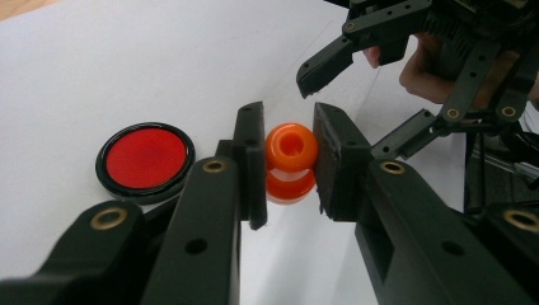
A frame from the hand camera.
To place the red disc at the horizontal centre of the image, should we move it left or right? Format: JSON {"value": "right"}
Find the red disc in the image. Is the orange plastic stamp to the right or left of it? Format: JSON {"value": "right"}
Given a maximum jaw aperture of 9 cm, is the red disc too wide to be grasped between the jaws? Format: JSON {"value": false}
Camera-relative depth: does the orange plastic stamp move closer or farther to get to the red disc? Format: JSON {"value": "farther"}
